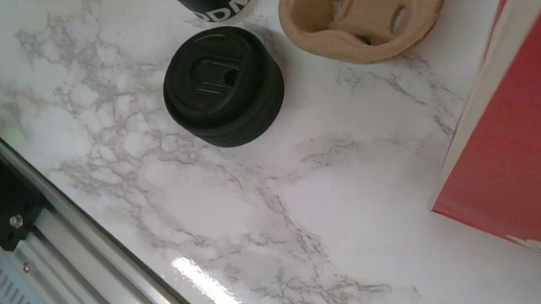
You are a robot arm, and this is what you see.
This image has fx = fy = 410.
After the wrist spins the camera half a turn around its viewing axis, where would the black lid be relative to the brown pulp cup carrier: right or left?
right
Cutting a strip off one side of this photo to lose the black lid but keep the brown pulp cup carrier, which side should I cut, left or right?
left
